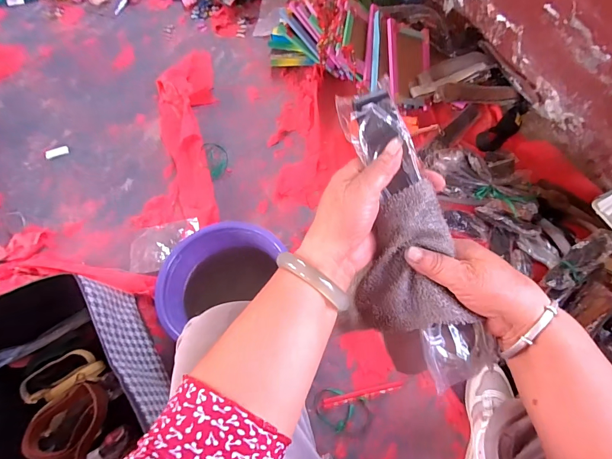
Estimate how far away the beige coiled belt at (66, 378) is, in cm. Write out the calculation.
Edges: (20, 397), (102, 360)
Actual span: about 18.8 cm
Apparent span = sqrt((102 - 20)^2 + (397 - 360)^2) = 90 px
Focal length: about 360 px
Depth = focal length * actual span / apparent span = 360 * 18.8 / 90 = 75.2 cm
